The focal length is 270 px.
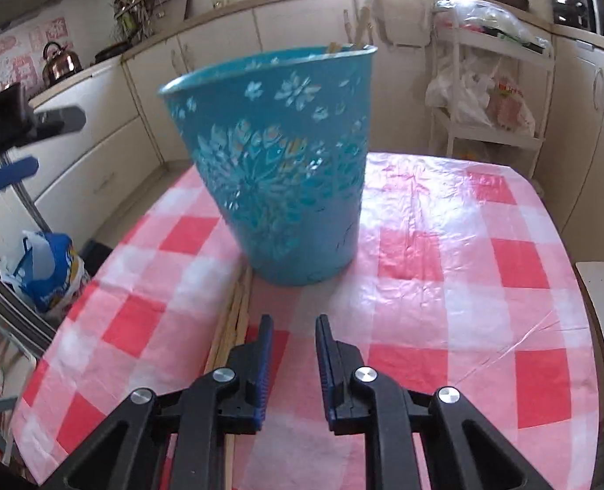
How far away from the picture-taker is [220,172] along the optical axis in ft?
0.44

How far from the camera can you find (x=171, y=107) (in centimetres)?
11.2

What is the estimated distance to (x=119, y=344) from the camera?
181 mm

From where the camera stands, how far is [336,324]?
18.0 centimetres

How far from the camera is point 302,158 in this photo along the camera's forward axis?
4.93 inches

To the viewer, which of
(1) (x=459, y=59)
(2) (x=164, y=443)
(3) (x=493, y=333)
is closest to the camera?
(2) (x=164, y=443)

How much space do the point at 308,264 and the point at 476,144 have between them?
0.86 m

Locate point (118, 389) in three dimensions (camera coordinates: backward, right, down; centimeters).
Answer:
(-15.1, -14.3, 11.1)

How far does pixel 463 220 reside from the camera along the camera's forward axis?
0.758 feet

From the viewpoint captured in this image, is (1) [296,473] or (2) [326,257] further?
(2) [326,257]

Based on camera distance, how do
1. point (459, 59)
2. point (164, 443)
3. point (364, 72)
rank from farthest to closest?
point (459, 59) → point (364, 72) → point (164, 443)

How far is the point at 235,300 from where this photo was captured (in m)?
0.20

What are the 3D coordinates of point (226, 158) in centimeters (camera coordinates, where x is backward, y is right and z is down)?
(-12.5, -3.7, -4.3)

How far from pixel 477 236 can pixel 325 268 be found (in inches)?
5.91

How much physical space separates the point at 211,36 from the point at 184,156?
69.0cm

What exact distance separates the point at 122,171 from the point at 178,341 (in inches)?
51.46

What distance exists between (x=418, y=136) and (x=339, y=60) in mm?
996

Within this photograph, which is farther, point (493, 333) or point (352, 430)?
point (493, 333)

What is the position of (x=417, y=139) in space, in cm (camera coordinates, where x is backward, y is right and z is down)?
(-93.1, 45.0, -41.8)

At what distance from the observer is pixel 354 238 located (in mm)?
200

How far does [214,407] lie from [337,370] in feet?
0.13

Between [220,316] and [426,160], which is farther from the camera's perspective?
[426,160]

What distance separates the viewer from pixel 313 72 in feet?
0.31
